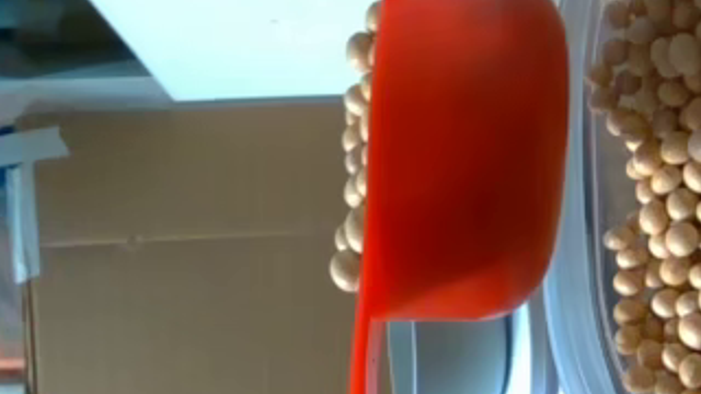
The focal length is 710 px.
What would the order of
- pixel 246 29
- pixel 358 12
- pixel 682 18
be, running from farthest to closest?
1. pixel 246 29
2. pixel 358 12
3. pixel 682 18

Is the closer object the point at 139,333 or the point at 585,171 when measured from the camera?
the point at 585,171

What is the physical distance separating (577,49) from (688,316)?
62 millimetres

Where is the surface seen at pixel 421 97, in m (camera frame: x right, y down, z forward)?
(0.010, -0.014, 0.101)

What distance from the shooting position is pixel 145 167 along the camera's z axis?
1171mm

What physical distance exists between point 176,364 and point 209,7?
60.5 cm

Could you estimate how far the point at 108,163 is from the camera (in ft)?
3.833

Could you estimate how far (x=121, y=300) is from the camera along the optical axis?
3.759ft

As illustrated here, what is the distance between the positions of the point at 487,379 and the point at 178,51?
2.384ft

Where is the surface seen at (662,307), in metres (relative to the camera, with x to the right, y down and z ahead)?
(0.063, 0.023, 0.143)

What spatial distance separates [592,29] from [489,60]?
0.063 m

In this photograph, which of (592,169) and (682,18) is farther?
(592,169)

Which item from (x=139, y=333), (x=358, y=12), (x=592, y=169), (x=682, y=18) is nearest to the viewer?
(x=682, y=18)

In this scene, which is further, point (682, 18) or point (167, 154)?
point (167, 154)

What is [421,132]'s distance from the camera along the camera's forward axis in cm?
10.1

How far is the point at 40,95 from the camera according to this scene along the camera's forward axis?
1.172 meters

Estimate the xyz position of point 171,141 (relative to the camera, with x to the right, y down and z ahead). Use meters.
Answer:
(-0.292, -0.090, 1.177)

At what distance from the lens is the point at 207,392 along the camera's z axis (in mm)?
1135

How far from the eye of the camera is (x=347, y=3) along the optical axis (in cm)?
79.1

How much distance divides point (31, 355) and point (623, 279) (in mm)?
1163

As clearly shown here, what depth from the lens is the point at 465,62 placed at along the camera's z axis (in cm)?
10.3

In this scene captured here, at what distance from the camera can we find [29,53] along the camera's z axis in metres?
1.174

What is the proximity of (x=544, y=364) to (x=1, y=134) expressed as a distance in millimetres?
1095
